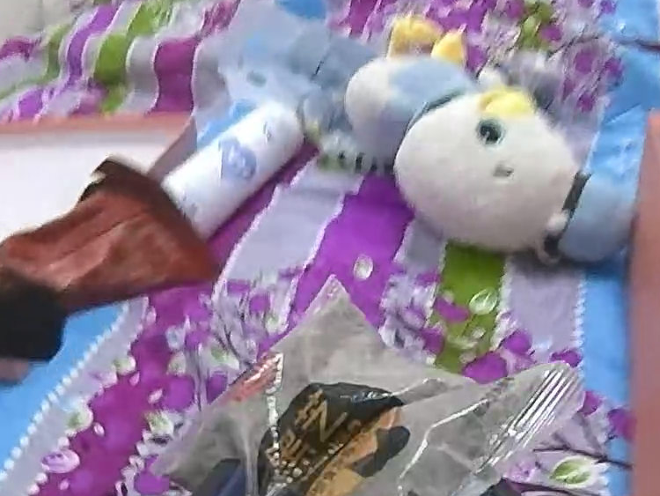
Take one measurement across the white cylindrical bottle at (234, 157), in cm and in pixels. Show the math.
Physical size ≈ 5.7 cm
Endpoints: (217, 136), (259, 188)
Size in the image = √((259 - 217)² + (188 - 136)²) = 67 px
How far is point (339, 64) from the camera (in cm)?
60.0
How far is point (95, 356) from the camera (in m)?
0.412
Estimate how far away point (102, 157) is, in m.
0.637
